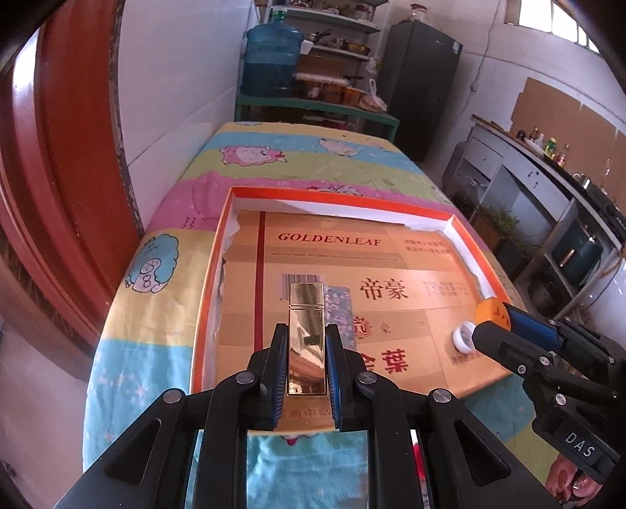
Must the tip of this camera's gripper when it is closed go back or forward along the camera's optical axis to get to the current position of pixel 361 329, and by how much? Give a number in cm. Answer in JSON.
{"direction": "forward", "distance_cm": 5.4}

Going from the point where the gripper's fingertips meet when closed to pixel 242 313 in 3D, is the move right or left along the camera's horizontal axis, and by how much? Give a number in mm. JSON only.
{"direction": "left", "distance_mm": 49}

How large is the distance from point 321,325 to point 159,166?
28.6cm

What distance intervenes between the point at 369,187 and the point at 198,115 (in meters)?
0.361

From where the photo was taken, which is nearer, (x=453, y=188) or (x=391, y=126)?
(x=391, y=126)

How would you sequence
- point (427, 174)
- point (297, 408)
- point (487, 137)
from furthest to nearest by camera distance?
point (427, 174)
point (487, 137)
point (297, 408)

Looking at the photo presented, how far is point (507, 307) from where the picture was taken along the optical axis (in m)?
0.119

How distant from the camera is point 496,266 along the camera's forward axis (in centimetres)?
29.3

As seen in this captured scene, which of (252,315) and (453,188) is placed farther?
(453,188)

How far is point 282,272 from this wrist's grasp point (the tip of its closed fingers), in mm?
84

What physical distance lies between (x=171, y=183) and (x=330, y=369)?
0.334 m

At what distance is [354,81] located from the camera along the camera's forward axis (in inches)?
67.26

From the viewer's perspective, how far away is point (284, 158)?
0.393m

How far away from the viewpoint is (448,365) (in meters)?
0.172

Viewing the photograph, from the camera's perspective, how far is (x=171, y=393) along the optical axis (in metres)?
0.066

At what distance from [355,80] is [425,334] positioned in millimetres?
2365

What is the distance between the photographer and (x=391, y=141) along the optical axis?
110.2 cm

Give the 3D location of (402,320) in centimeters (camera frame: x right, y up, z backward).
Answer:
(8.1, -4.5, -19.5)

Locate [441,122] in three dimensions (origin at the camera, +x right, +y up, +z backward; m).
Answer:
(1.328, 1.455, -1.830)

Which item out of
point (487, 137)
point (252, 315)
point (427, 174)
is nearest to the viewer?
point (252, 315)

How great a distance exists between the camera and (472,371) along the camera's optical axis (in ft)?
0.556

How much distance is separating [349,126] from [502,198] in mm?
1453

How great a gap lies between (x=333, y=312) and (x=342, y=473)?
114mm

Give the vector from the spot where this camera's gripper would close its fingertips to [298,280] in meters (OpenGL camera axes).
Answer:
(-0.008, 0.024, -0.071)

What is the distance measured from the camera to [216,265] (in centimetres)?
18.3

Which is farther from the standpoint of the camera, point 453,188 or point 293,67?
point 453,188

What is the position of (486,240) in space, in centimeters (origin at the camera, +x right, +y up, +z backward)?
(104.4, 16.1, -113.2)
